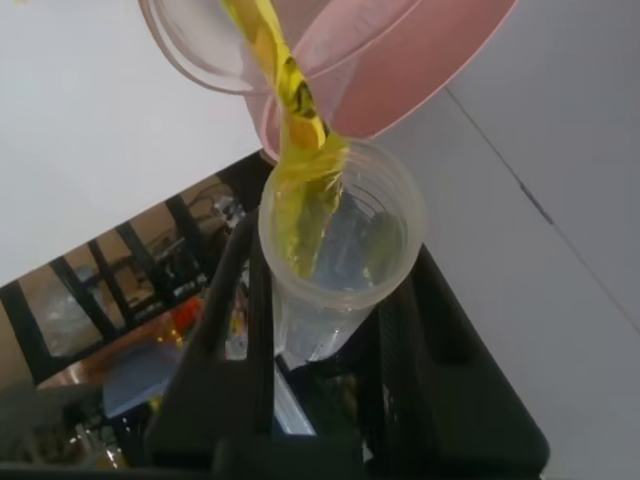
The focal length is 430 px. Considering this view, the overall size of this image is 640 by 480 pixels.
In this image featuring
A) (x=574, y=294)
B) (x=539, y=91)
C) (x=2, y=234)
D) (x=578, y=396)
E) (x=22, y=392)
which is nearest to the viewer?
(x=2, y=234)

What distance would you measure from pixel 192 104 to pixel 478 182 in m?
0.299

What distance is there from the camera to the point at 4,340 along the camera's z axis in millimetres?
2133

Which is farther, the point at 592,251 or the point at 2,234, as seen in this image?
the point at 592,251

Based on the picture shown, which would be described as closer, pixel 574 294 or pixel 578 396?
pixel 574 294

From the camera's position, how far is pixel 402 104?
0.278m

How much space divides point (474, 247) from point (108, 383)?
754 millimetres

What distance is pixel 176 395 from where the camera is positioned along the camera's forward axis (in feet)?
0.239

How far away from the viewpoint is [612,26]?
0.936 ft

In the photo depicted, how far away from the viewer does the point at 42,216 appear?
27.6 cm

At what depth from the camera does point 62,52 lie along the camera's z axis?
7.09 inches

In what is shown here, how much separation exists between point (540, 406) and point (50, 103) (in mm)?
519

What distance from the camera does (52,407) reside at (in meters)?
3.132

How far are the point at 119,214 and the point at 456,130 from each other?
327 mm

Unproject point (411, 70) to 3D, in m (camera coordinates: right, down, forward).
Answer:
(0.056, -0.105, 0.272)

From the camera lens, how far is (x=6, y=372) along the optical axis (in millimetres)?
2426

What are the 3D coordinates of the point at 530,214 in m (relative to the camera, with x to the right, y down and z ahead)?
(0.192, -0.024, 0.414)
